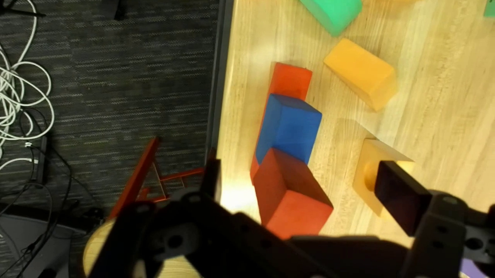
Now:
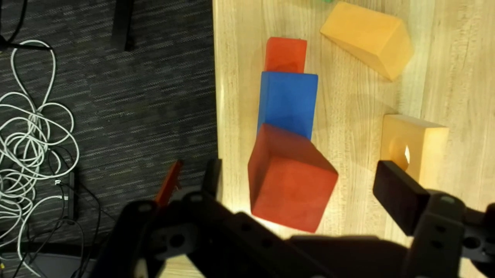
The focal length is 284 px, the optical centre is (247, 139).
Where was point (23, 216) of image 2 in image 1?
out of view
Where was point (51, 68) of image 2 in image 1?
[31, 25]
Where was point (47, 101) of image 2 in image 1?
[23, 59]
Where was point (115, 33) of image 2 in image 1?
[105, 1]
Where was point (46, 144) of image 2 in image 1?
[19, 104]
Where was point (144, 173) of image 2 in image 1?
[120, 146]
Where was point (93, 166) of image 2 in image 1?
[67, 133]
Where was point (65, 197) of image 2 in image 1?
[35, 161]
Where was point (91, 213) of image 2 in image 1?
[61, 179]
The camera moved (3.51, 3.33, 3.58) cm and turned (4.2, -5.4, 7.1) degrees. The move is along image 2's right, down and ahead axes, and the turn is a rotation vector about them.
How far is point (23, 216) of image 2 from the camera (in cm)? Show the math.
In image 1: out of view, so can't triangulate
Estimated depth ≈ 133.9 cm
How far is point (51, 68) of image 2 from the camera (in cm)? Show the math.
In image 1: (31, 25)
Lens distortion: small
Corrected for the turn = (31, 25) rotated by (-4.2, 5.4, -7.1) degrees = (65, 78)
Parallax in x = 65 - 51 = 14 px
Pixels from centre = 65 - 247 = -182 px
Depth = (focal length · move right - pixels from centre · move ahead) / parallax = (284 · 3.51 - (-182) · 3.58) / 14 = (996.84 - (-651.56)) / 14 = 1648.4 / 14 = 117.7 cm
